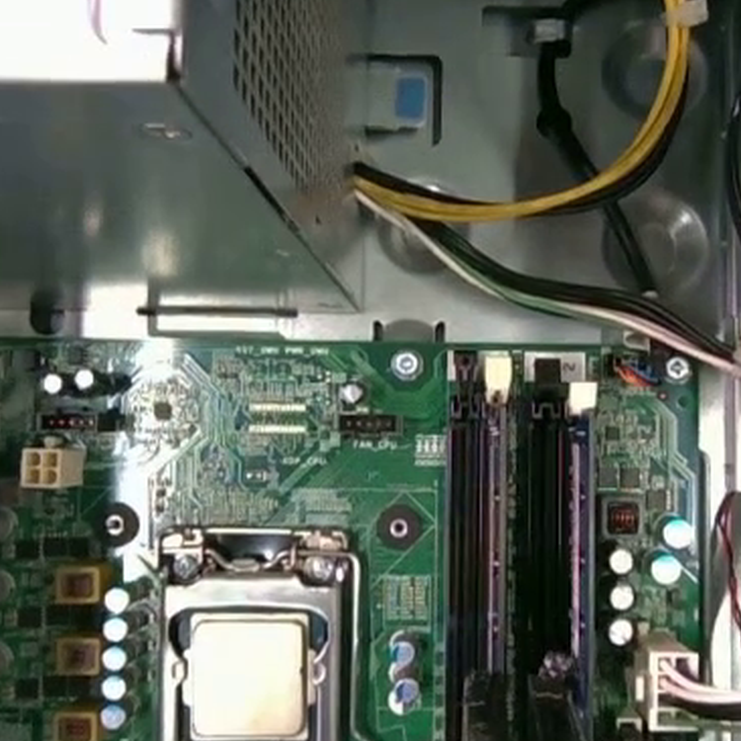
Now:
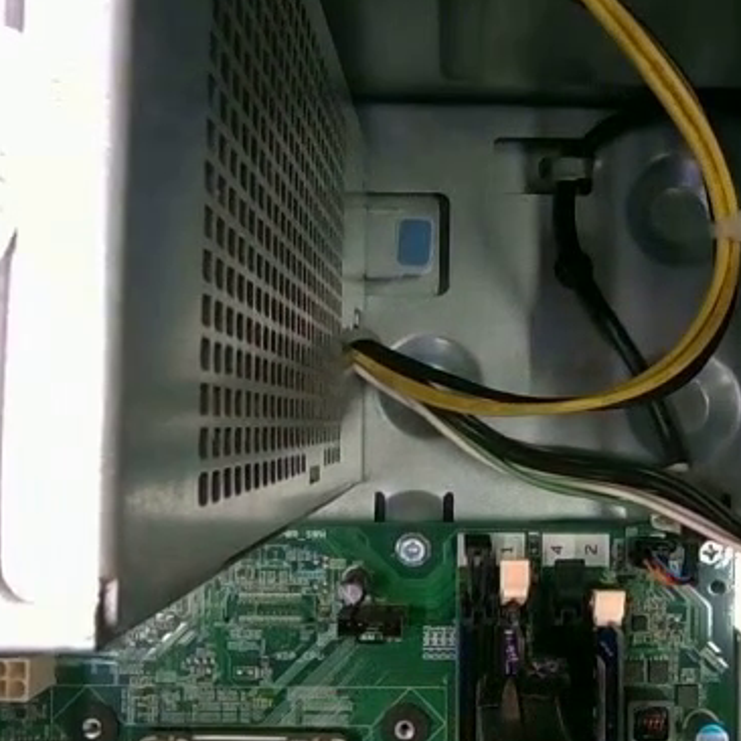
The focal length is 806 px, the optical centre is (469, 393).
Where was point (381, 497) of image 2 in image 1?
[379, 324]
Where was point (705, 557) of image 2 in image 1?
[672, 372]
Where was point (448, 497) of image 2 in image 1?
[439, 325]
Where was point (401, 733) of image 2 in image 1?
[396, 531]
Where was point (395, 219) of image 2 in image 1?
[393, 78]
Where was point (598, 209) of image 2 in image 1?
[577, 72]
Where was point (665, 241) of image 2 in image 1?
[637, 99]
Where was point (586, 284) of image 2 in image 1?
[565, 137]
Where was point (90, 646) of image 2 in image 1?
[162, 75]
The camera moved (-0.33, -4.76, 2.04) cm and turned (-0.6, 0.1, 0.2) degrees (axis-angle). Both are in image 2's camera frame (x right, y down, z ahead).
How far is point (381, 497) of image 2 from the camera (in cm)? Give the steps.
Same point in image 1: (379, 324)
Lens distortion: small
Corrected for the turn = (379, 324) rotated by (0.6, -0.1, -0.2) degrees = (377, 316)
Parallax in y = 316 − 497 = -181 px
Pixels from centre = 316 − 393 = -77 px
Depth = (focal length × move down − pixels from centre × move ahead) / parallax = (806 × (-4.76) − (-77) × 2.04) / (-181) = (-3836.56 − (-157.08)) / (-181) = -3679.48 / (-181) = 20.3 cm
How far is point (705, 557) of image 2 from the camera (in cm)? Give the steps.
Same point in image 1: (672, 372)
Lens distortion: small
Corrected for the turn = (672, 372) rotated by (0.6, -0.1, -0.2) degrees = (670, 363)
Parallax in y = 363 − 557 = -194 px
Pixels from centre = 363 − 393 = -30 px
Depth = (focal length × move down − pixels from centre × move ahead) / parallax = (806 × (-4.76) − (-30) × 2.04) / (-194) = (-3836.56 − (-61.2)) / (-194) = -3775.36 / (-194) = 19.5 cm
